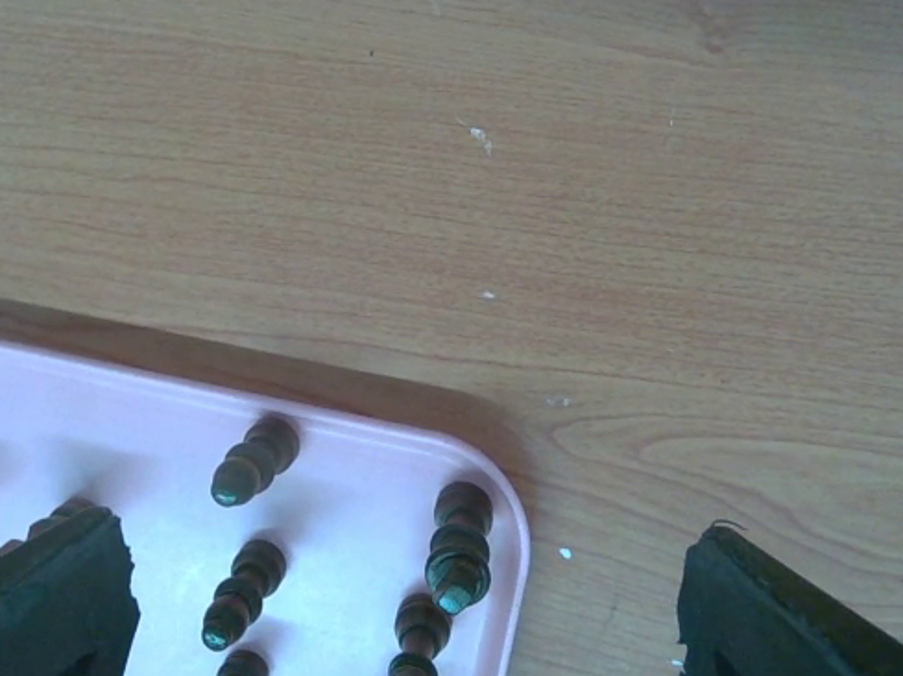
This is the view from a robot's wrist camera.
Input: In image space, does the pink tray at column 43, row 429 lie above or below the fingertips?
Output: Above.
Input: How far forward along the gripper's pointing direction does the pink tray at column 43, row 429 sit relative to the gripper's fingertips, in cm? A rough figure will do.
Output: 12 centimetres.
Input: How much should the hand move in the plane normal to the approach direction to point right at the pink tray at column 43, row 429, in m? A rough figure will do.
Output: 0.12 metres left, 0.07 metres down.
